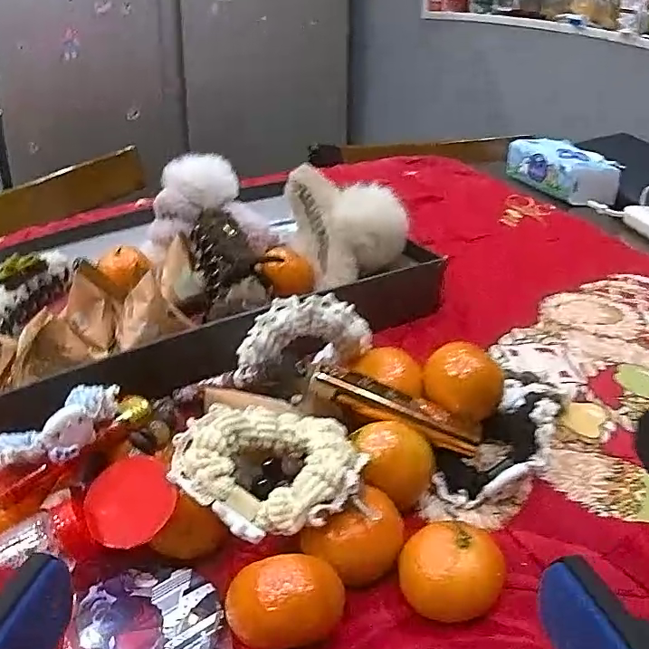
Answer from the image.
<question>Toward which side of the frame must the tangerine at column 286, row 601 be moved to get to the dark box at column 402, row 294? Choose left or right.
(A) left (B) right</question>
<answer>(B)</answer>
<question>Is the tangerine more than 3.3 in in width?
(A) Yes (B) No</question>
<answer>(B)</answer>
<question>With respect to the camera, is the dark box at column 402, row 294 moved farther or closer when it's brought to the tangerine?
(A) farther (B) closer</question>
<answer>(B)</answer>
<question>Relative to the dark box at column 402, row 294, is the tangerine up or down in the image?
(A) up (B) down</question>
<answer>(B)</answer>
